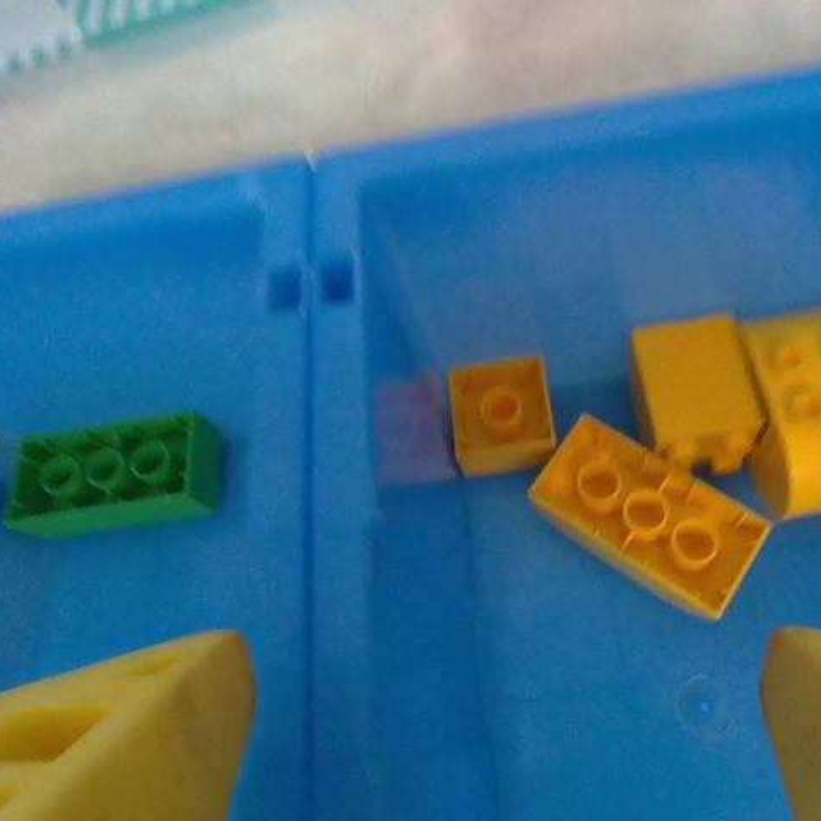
Give the end-effector-frame move to the containers near (x=313, y=342), all three parts.
A) left 4 centimetres; down 3 centimetres; forward 6 centimetres
B) right 4 centimetres; down 3 centimetres; forward 6 centimetres
C) left 4 centimetres; up 3 centimetres; forward 6 centimetres
D) right 4 centimetres; up 3 centimetres; forward 6 centimetres
-> C
Teleop check — nudging the hand 20 centimetres forward, would it still be short of the green oblong brick near (x=113, y=474)?
A) Yes
B) No
-> B
need to line the fingers up with the green oblong brick near (x=113, y=474), which way, left or right?
A) right
B) left
-> B
